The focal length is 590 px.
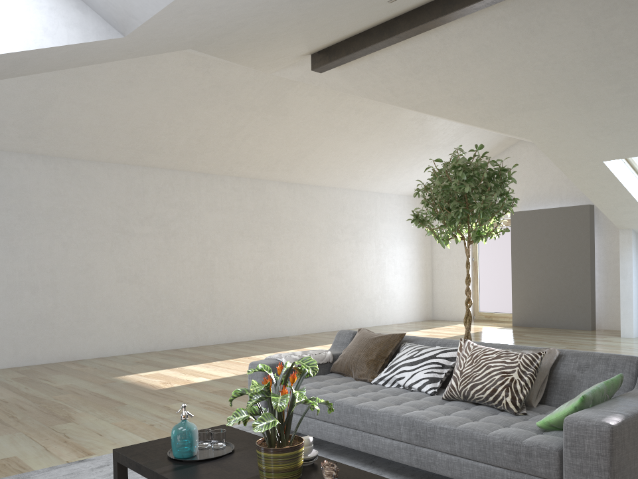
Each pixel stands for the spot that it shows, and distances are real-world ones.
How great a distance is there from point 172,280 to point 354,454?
20.6 ft

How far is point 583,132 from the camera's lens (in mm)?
6930

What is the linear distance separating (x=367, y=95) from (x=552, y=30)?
2555 mm

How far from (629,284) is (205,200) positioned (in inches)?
270

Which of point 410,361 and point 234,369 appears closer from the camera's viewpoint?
point 410,361

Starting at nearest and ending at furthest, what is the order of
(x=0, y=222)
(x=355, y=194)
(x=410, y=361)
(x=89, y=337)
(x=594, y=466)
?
(x=594, y=466)
(x=410, y=361)
(x=0, y=222)
(x=89, y=337)
(x=355, y=194)

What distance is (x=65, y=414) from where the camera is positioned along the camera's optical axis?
5034 mm

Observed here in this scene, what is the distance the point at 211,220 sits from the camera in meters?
9.77

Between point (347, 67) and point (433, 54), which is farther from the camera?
point (347, 67)

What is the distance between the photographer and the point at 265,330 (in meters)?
10.3

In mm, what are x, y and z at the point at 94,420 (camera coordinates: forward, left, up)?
(4783, 1791, -1448)

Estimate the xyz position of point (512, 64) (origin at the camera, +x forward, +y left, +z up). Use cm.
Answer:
(620, -203, 183)

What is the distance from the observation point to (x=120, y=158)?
8.76m

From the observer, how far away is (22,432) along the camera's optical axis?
176 inches

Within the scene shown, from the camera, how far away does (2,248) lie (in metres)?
7.86

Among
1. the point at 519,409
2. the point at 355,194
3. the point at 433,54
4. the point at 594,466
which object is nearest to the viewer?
the point at 594,466

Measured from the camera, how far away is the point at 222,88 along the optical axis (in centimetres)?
783

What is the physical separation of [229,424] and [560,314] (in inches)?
377

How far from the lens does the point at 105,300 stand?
339 inches

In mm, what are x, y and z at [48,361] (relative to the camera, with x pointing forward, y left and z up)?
(8093, 3599, -1642)

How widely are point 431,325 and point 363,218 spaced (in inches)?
102

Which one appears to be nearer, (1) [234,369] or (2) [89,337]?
(1) [234,369]

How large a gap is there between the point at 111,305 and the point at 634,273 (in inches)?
313
